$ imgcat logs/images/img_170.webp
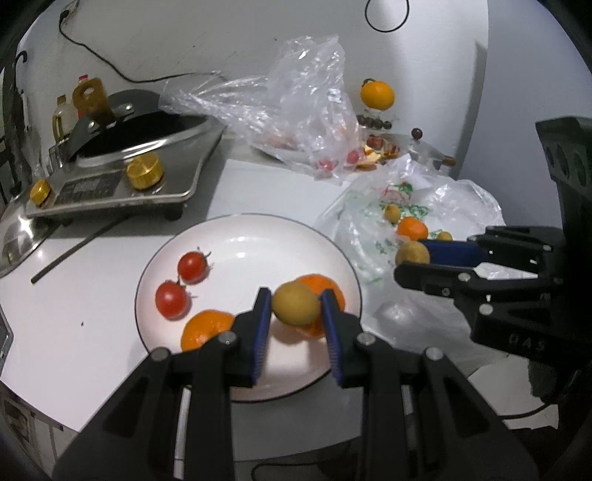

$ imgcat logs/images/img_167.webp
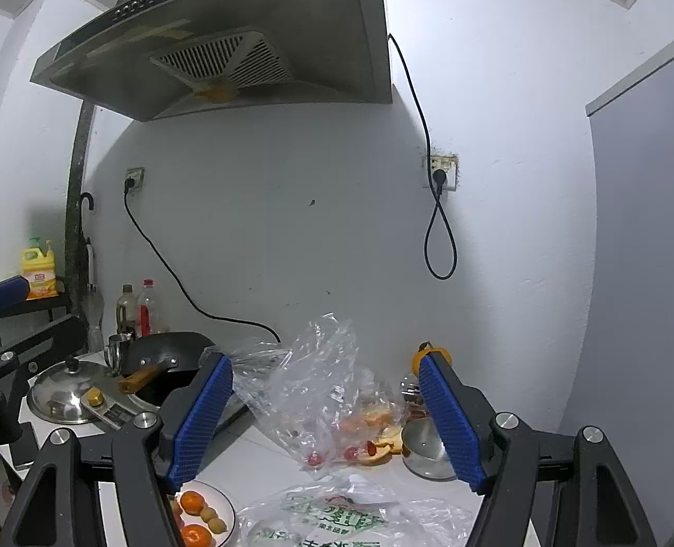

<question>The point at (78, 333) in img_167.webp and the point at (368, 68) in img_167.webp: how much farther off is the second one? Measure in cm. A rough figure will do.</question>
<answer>49 cm</answer>
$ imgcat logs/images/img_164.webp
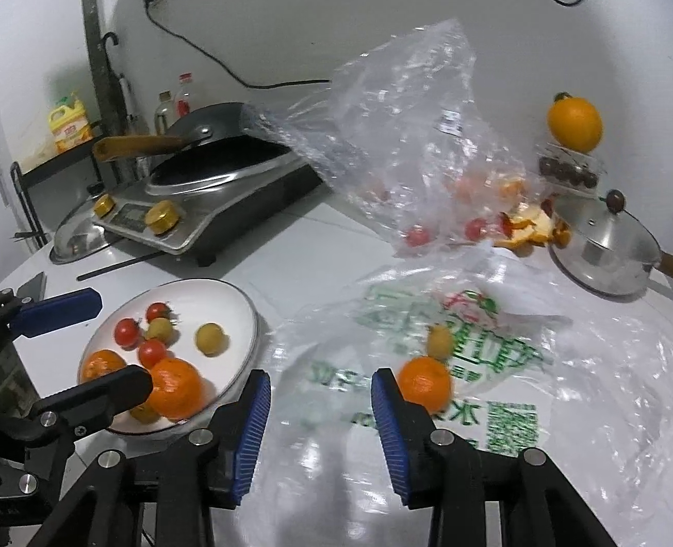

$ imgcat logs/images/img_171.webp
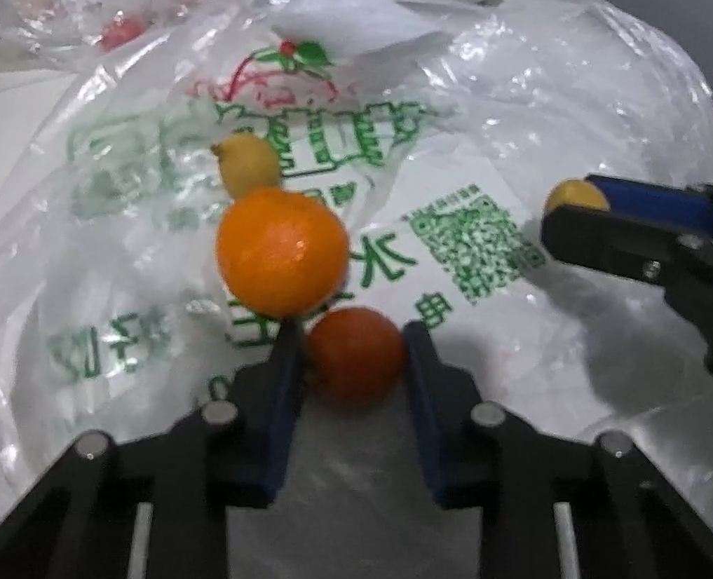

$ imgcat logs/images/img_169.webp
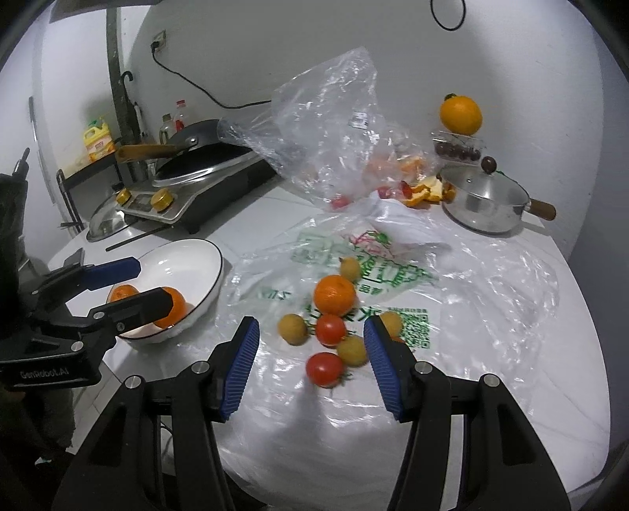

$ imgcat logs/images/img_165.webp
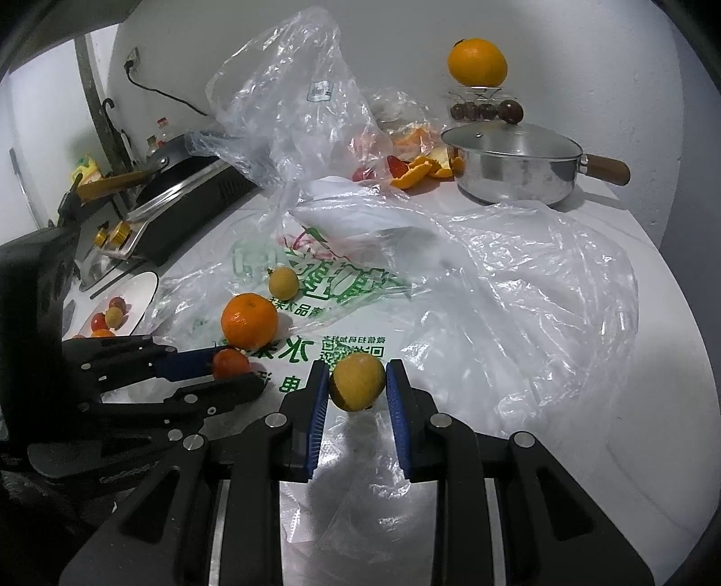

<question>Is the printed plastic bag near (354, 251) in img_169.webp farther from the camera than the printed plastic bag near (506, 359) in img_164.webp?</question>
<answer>Yes</answer>
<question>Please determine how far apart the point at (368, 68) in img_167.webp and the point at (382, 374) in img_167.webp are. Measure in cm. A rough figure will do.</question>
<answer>77 cm</answer>
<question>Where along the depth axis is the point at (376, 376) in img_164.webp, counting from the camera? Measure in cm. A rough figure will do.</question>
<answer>11 cm</answer>
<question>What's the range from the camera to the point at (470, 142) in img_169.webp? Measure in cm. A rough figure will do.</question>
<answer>39 cm</answer>
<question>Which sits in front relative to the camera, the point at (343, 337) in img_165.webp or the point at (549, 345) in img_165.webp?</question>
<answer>The point at (549, 345) in img_165.webp</answer>
